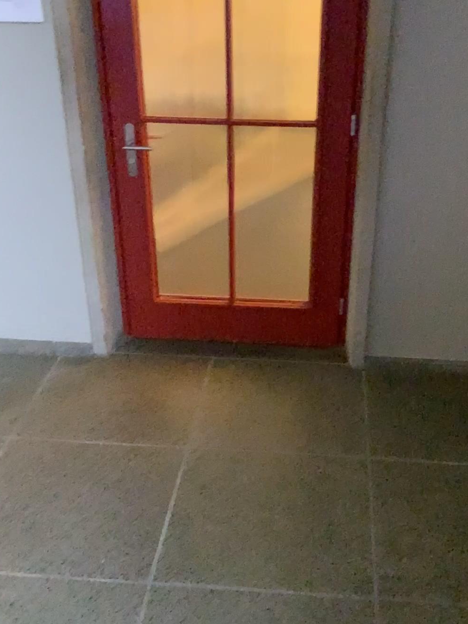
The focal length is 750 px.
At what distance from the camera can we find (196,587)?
7.92ft

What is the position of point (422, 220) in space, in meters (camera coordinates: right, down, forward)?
(0.80, -0.39, 3.14)

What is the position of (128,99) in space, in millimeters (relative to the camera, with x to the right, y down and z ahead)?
(-451, -914, 3243)

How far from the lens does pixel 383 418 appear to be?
3.17 meters

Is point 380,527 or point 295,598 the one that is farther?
point 380,527

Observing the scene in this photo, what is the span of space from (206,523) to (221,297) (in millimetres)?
1264

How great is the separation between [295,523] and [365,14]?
189 centimetres

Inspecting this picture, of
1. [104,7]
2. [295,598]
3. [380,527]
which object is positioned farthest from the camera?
[104,7]

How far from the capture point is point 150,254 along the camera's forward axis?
3564mm

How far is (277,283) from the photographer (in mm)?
3557

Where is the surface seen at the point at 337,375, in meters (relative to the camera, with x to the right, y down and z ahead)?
(0.48, 0.29, 3.45)

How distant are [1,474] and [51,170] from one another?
127 cm

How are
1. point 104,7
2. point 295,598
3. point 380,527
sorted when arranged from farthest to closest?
1. point 104,7
2. point 380,527
3. point 295,598

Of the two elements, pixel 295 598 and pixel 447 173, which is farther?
pixel 447 173

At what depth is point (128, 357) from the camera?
11.9 feet

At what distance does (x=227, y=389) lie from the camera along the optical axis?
133 inches

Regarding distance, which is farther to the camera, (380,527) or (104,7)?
(104,7)

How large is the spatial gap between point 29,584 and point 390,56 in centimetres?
226

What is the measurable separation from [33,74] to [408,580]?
2.37 m

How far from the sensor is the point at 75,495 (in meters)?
2.79

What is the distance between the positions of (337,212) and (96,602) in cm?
189

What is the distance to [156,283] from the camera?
362 centimetres

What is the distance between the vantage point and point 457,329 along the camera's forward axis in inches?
132
